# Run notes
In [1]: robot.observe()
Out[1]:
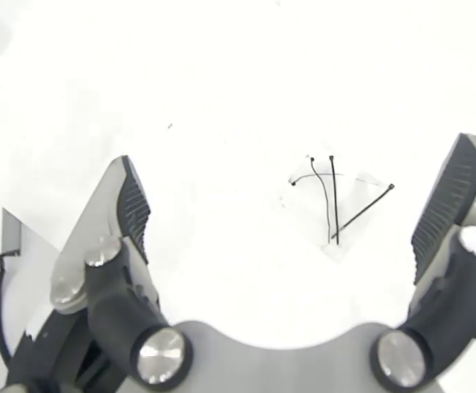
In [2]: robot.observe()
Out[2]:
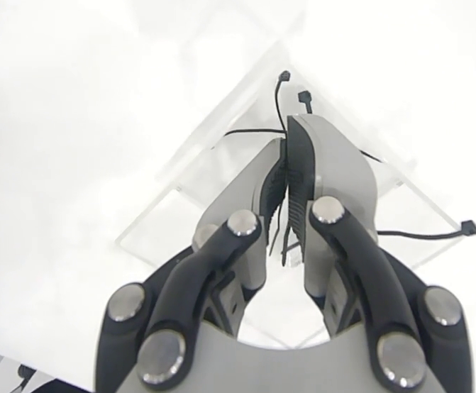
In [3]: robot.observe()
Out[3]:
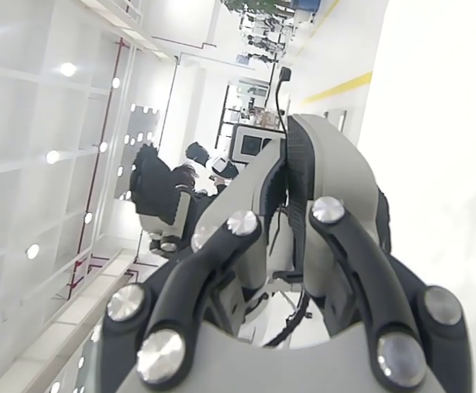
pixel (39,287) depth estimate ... 6.537 m
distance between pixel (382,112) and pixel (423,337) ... 0.590 m
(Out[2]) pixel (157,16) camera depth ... 0.120 m
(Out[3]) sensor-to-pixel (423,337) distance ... 0.070 m
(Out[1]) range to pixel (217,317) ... 0.412 m
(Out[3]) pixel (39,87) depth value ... 5.493 m
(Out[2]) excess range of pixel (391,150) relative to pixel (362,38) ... 0.028 m
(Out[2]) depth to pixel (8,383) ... 1.536 m
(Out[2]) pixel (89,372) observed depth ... 0.273 m
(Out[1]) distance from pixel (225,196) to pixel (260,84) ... 0.142 m
